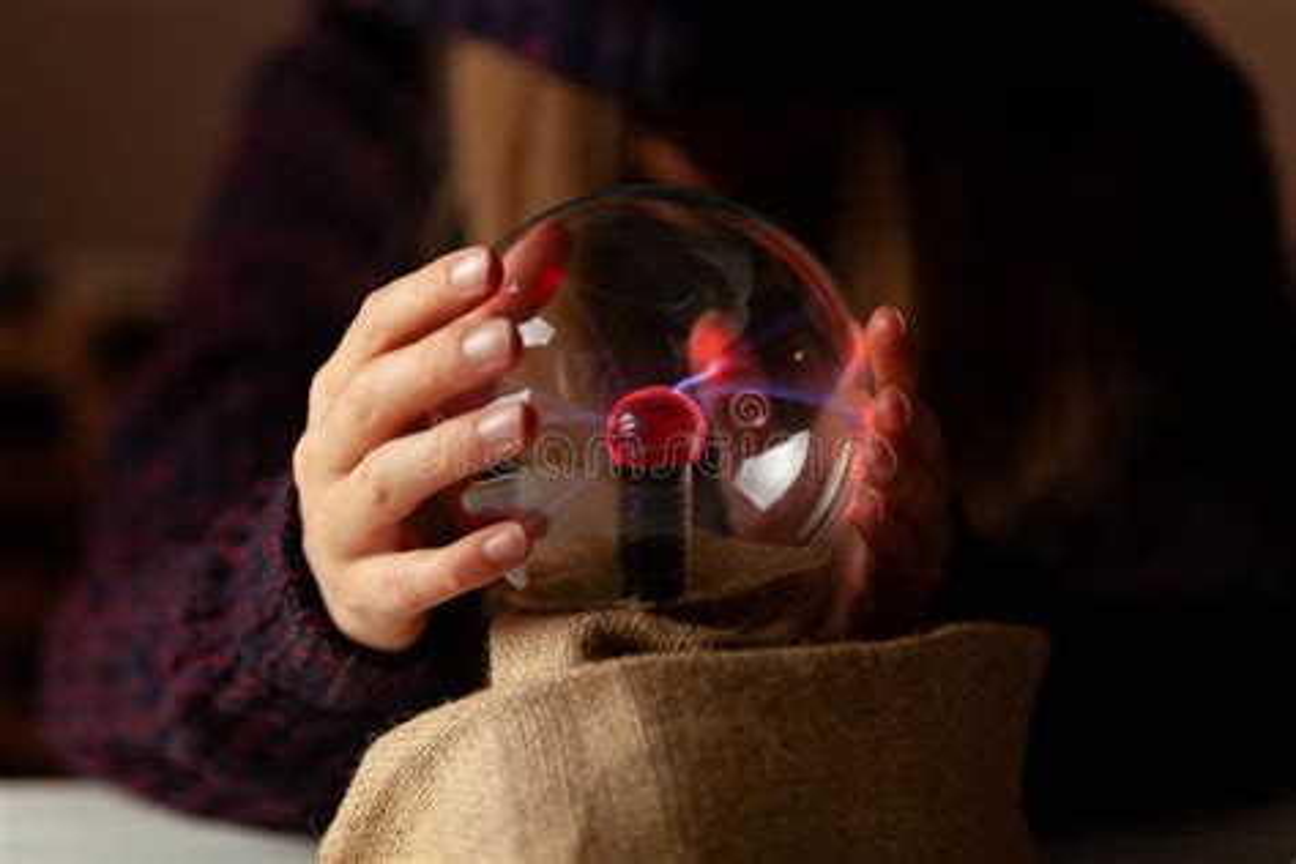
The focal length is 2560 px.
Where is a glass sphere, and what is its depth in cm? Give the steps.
Position in the image: (671, 400)
Opposite edges: (665, 187), (676, 597)
Span in the image = sqrt((676 - 665)**2 + (597 - 187)**2) = 410 px
Physical span ~ 14.9 cm
Depth = focal length * physical span / span in the image = 2560 * 14.9 / 410 = 93.0 cm
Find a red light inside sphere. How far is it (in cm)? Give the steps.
Position in the image: (654, 430)
Opposite edges: (608, 433), (704, 427)
Span in the image = sqrt((704 - 608)**2 + (433 - 427)**2) = 96 px
Physical span ~ 3.4 cm
Depth = focal length * physical span / span in the image = 2560 * 3.4 / 96 = 90.7 cm
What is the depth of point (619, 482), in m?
0.906
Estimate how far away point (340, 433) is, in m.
0.954
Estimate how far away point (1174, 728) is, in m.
1.368
